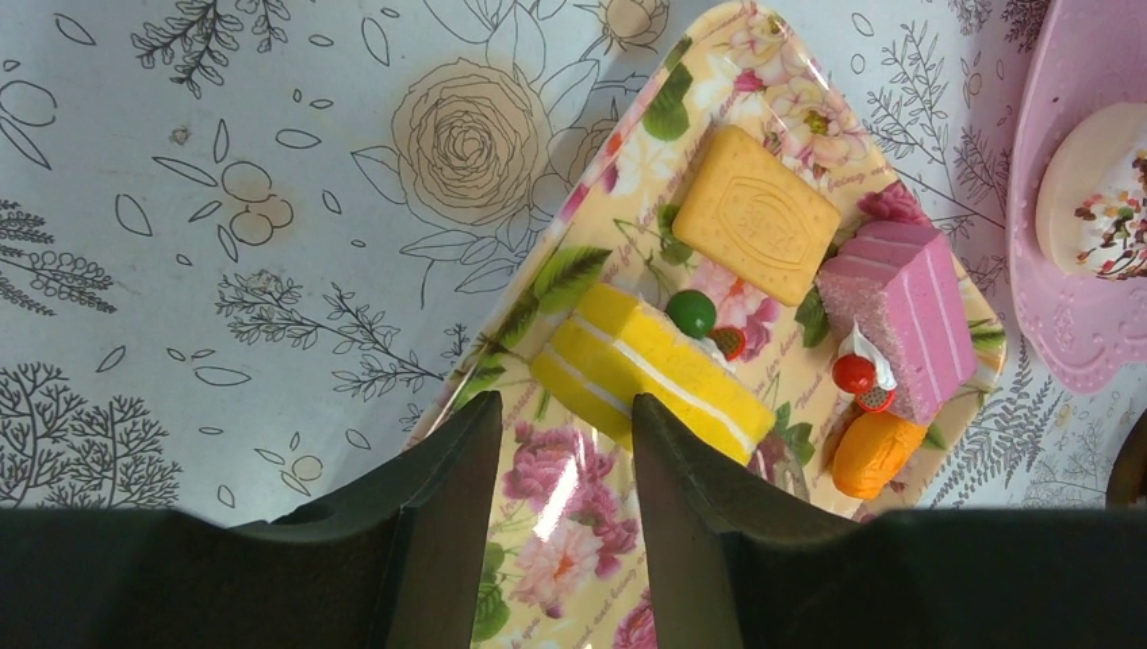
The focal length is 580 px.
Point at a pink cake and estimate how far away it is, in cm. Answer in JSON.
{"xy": [886, 283], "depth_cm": 17.7}
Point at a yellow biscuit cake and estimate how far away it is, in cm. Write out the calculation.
Location: (758, 222)
Edges: (727, 267), (789, 169)
Size in pixels = sqrt((789 - 727)^2 + (267 - 169)^2) = 116 px
True size: about 3.5 cm
Distance = focal length * true size / size in pixels = 580 * 3.5 / 116 = 17.5 cm
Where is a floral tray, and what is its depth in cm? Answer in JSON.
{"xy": [563, 595], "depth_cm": 19.3}
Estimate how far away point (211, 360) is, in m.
0.13
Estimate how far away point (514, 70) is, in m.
0.14
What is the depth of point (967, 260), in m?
0.24
